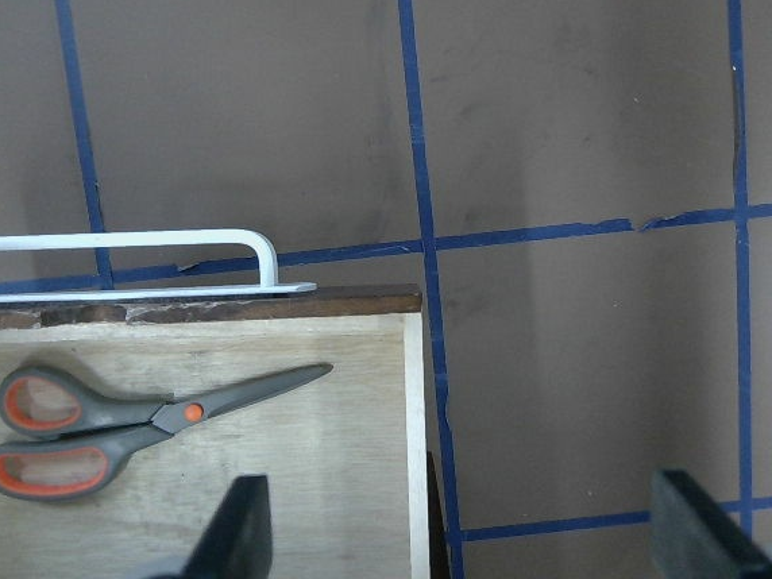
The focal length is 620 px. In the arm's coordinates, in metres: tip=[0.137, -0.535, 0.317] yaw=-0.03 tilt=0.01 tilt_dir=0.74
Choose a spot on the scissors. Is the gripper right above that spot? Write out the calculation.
Scissors: pixel (89, 433)
Spot straight below the gripper: (421, 296)
Gap right in the picture: about -0.189 m
Gap up in the picture: about -0.052 m
Picture right, in the arm's axes = (cos(yaw), sin(yaw)) = (cos(-0.03), sin(-0.03)) = (1.000, -0.030)
Picture up, in the arm's axes = (-sin(yaw), cos(yaw)) = (0.030, 1.000)
Move = gap right * picture right + gap up * picture up = -0.189 * (1.000, -0.030) + (-0.052) * (0.030, 1.000) = (-0.191, -0.046) m
Goal = tip + move = (0.137, -0.535) + (-0.191, -0.046) = (-0.054, -0.581) m
Length of the move = sqrt((-0.191)^2 + (-0.046)^2) = 0.196 m
Lined up (within 0.02 m)? 0.196 >= 0.02, so no
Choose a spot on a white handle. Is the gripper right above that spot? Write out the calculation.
White handle: pixel (222, 235)
Spot straight below the gripper: (421, 296)
Gap right in the picture: about -0.107 m
Gap up in the picture: about 0.058 m
Picture right, in the arm's axes = (cos(yaw), sin(yaw)) = (cos(-0.03), sin(-0.03)) = (1.000, -0.030)
Picture up, in the arm's axes = (-sin(yaw), cos(yaw)) = (0.030, 1.000)
Move = gap right * picture right + gap up * picture up = -0.107 * (1.000, -0.030) + 0.058 * (0.030, 1.000) = (-0.105, 0.061) m
Goal = tip + move = (0.137, -0.535) + (-0.105, 0.061) = (0.032, -0.474) m
Length of the move = sqrt((-0.105)^2 + 0.061^2) = 0.121 m
Lined up (within 0.02 m)? 0.121 >= 0.02, so no
